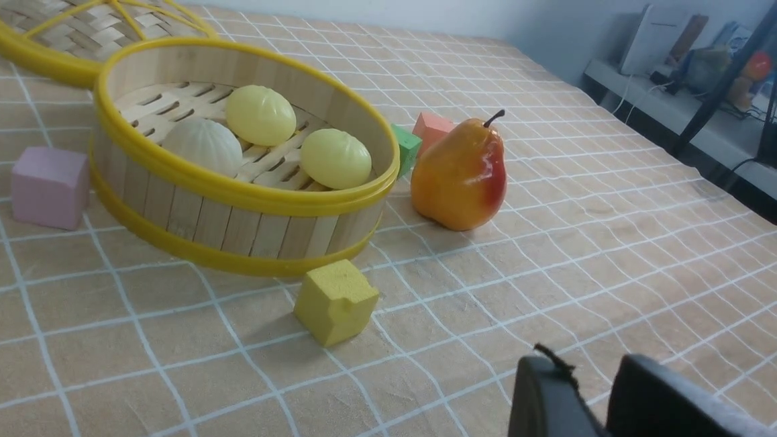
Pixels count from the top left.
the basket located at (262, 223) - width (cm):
19.1
